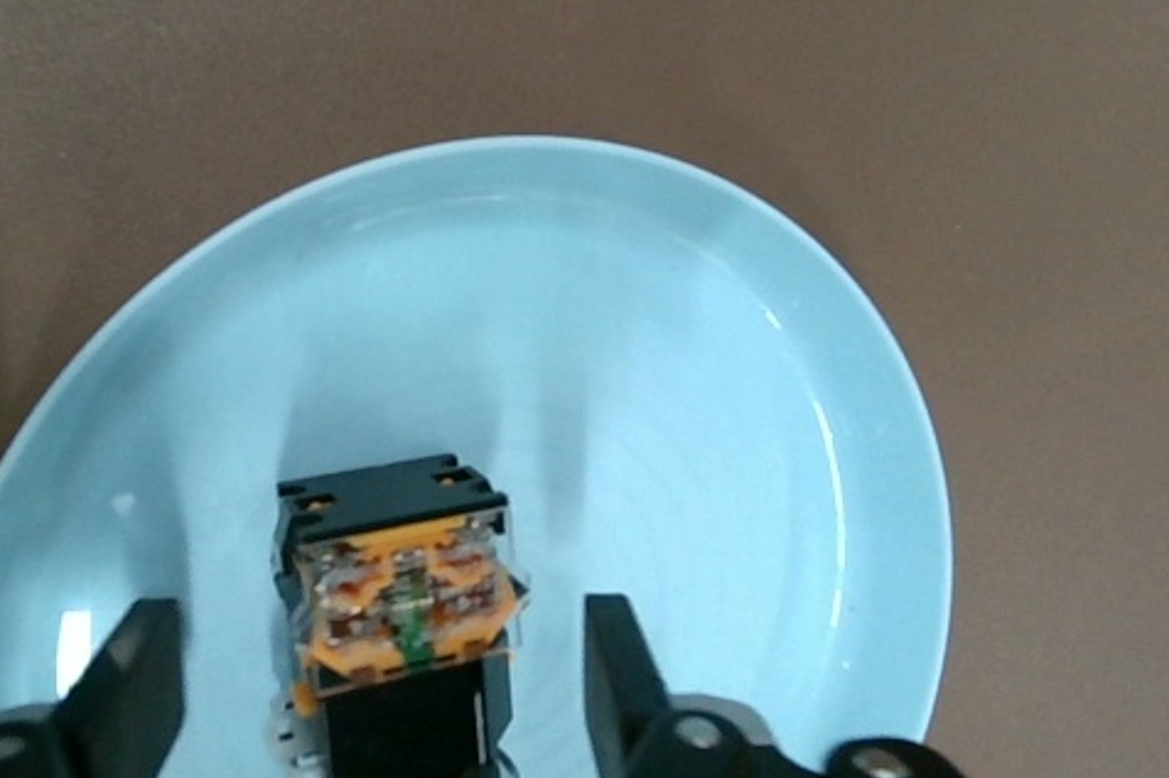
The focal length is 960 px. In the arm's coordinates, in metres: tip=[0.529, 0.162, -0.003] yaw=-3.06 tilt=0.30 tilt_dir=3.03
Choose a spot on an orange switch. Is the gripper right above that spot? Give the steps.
Orange switch: at (401, 600)
Spot straight below the gripper: (385, 637)
Offset right in the picture ≈ -0.003 m
Offset up in the picture ≈ 0.018 m
Picture right, in the arm's axes = (cos(yaw), sin(yaw)) = (cos(-3.06), sin(-3.06)) = (-0.997, -0.082)
Picture up, in the arm's axes = (-sin(yaw), cos(yaw)) = (0.082, -0.997)
Move = offset right × picture right + offset up × picture up = -0.003 × (-0.997, -0.082) + 0.018 × (0.082, -0.997) = (0.004, -0.018) m
New position = tip + move = (0.529, 0.162) + (0.004, -0.018) = (0.533, 0.144) m
Length of the move = √(0.004² + (-0.018)²) = 0.018 m
Lined up (within 0.02 m)? 0.018 < 0.02, so yes
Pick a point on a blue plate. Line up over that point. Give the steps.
Blue plate: at (733, 391)
Spot straight below the gripper: (385, 637)
Offset right in the picture ≈ 0.072 m
Offset up in the picture ≈ 0.035 m
Picture right, in the arm's axes = (cos(yaw), sin(yaw)) = (cos(-3.06), sin(-3.06)) = (-0.997, -0.082)
Picture up, in the arm's axes = (-sin(yaw), cos(yaw)) = (0.082, -0.997)
Move = offset right × picture right + offset up × picture up = 0.072 × (-0.997, -0.082) + 0.035 × (0.082, -0.997) = (-0.069, -0.041) m
New position = tip + move = (0.529, 0.162) + (-0.069, -0.041) = (0.460, 0.121) m
Length of the move = √((-0.069)² + (-0.041)²) = 0.080 m
Lined up already (within 0.02 m)? 0.080 ≥ 0.02, so no
